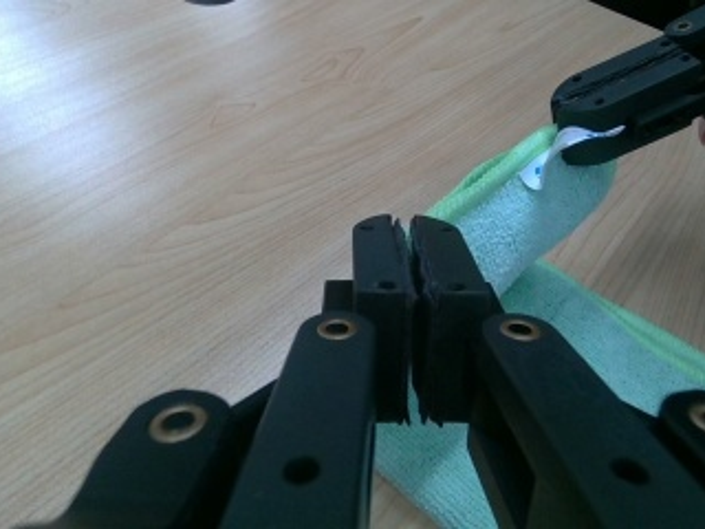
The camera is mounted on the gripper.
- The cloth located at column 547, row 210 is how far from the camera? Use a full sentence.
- In camera coordinates, the cloth located at column 547, row 210 has a depth of 16.4 centimetres.
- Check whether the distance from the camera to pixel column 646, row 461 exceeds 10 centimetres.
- No.
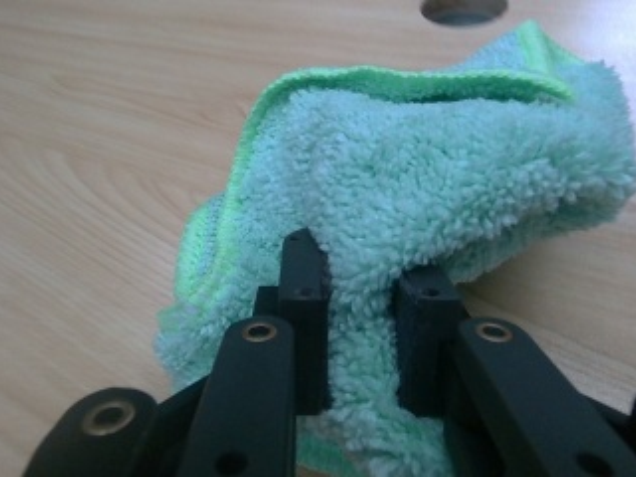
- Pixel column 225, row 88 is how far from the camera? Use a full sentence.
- In camera coordinates, pixel column 225, row 88 has a depth of 23.9 centimetres.
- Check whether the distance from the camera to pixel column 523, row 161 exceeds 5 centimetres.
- Yes.
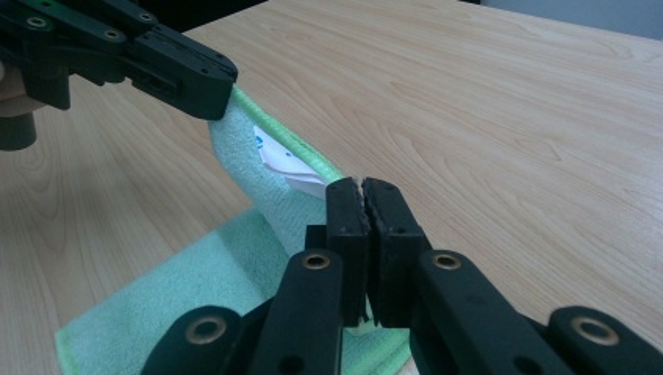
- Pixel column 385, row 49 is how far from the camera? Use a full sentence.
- In camera coordinates, pixel column 385, row 49 has a depth of 37.0 centimetres.
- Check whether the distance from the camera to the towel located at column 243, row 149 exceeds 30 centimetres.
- No.
